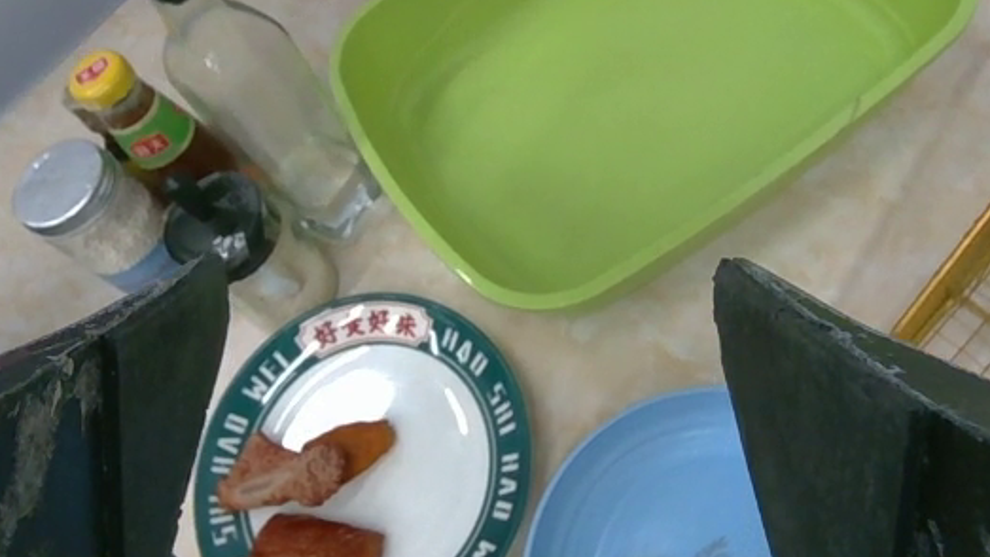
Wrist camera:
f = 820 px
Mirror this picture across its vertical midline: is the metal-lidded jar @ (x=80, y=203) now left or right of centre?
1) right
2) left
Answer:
1
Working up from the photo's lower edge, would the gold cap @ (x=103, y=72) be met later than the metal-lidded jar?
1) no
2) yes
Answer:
2
